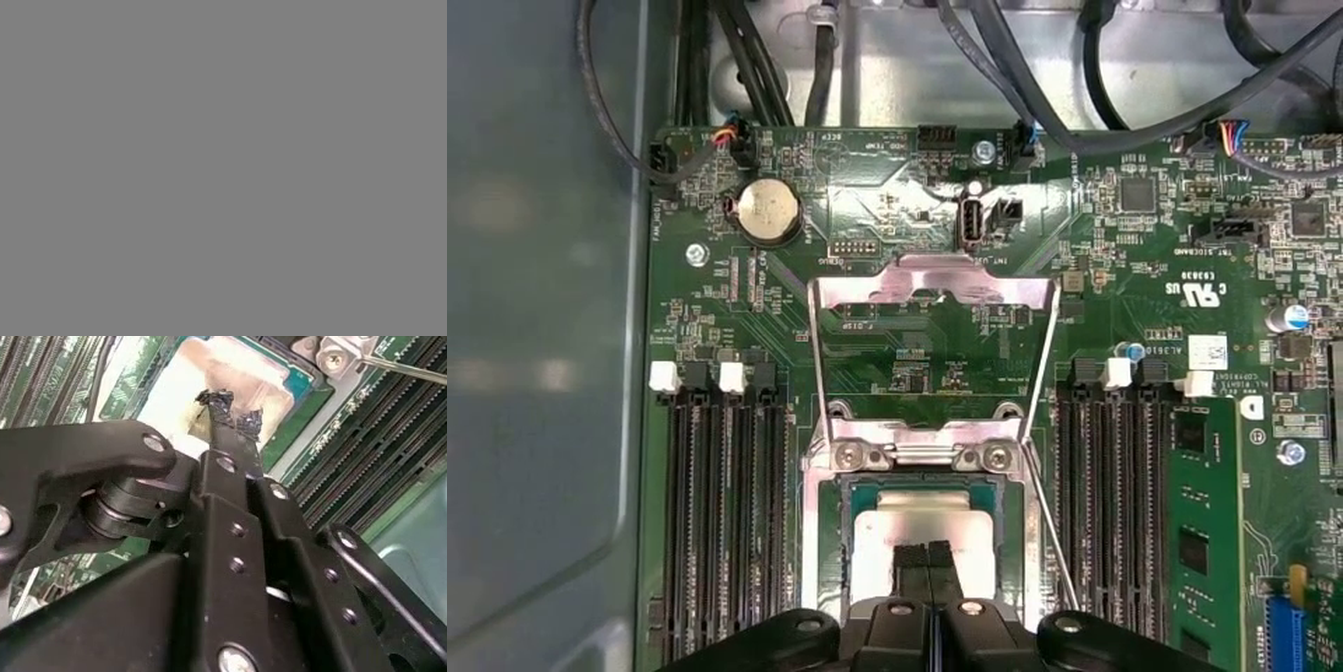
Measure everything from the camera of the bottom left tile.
Point (41,574) and point (345,666): which is further from the camera? Point (41,574).
Along the viewing direction, how far away is point (331,667)? Write numbers in words. Three inches.
From the camera, how far is point (150,586)? Write numbers in words. Three inches.
depth from camera for point (265,404)
Write numbers in words. Six inches.
How far off is point (190,453) from whoever took this picture? Write numbers in words. Six inches.
Depth of point (228,484) from the viewer? Write numbers in words. Four inches.
